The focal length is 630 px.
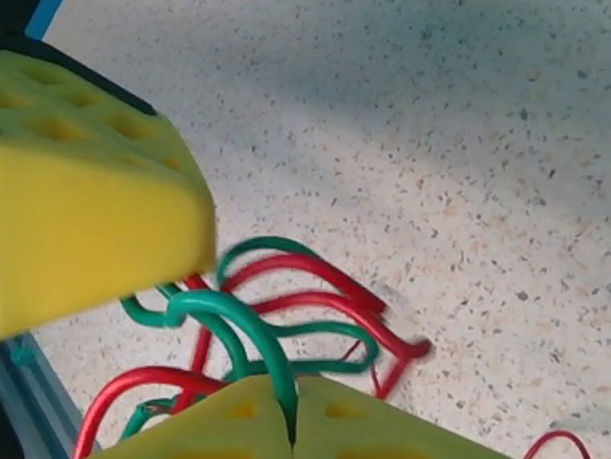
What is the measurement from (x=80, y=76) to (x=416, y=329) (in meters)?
0.18

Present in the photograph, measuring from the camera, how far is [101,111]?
0.387 ft

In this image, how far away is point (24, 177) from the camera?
9.1cm

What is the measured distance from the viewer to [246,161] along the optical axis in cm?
35.7

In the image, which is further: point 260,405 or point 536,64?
point 536,64

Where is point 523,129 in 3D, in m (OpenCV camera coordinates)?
(0.088, -0.041, 0.254)

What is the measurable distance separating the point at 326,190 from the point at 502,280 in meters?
0.10

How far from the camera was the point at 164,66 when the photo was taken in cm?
44.4

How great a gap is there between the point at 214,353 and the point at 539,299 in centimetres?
16.7

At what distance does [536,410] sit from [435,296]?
0.06 m

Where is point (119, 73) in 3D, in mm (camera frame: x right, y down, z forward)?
(-147, -124, 484)

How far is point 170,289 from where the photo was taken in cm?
10.8

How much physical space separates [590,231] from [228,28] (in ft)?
0.89

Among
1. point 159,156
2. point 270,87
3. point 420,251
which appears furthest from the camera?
point 270,87

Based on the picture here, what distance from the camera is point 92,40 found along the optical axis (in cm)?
53.4

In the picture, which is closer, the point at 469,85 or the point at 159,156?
the point at 159,156

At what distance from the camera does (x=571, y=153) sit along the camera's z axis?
0.24m

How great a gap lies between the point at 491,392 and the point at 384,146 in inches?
4.73

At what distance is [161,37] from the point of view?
1.510 ft

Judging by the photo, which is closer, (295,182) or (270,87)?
(295,182)

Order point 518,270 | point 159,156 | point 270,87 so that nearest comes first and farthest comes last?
point 159,156, point 518,270, point 270,87

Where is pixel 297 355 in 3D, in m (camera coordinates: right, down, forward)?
(-0.004, 0.057, 0.295)

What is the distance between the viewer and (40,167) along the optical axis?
92 mm
